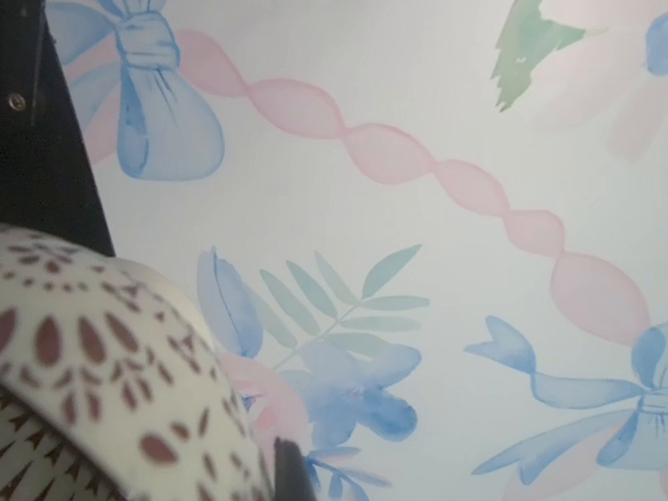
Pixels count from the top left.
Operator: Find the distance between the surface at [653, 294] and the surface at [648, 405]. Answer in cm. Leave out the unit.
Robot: 9.8
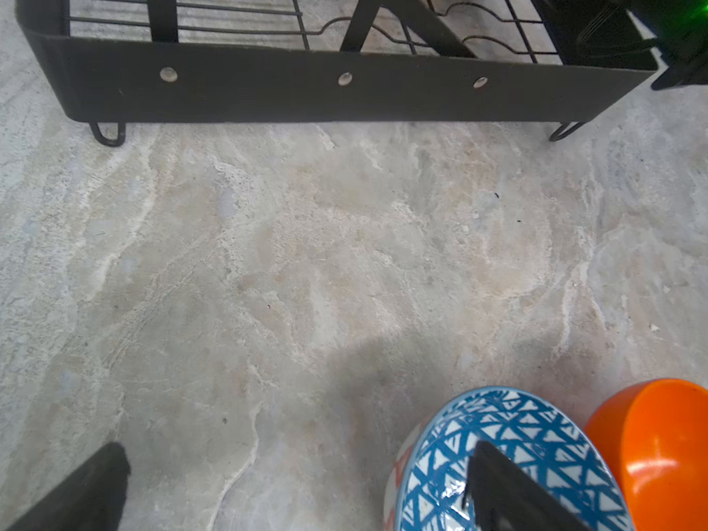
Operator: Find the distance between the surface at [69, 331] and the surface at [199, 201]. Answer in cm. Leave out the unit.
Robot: 9.6
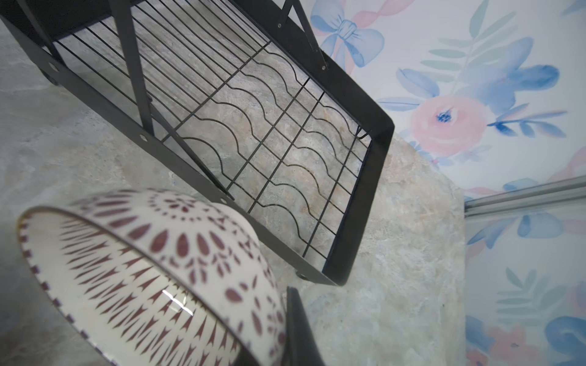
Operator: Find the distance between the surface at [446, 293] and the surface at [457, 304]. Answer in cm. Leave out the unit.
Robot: 3.2
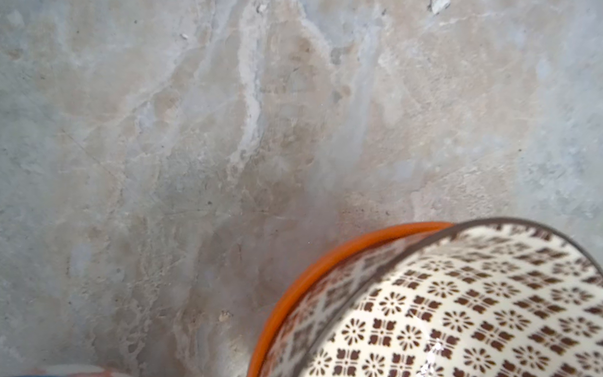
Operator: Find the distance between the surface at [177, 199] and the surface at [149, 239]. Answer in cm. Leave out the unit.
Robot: 2.0
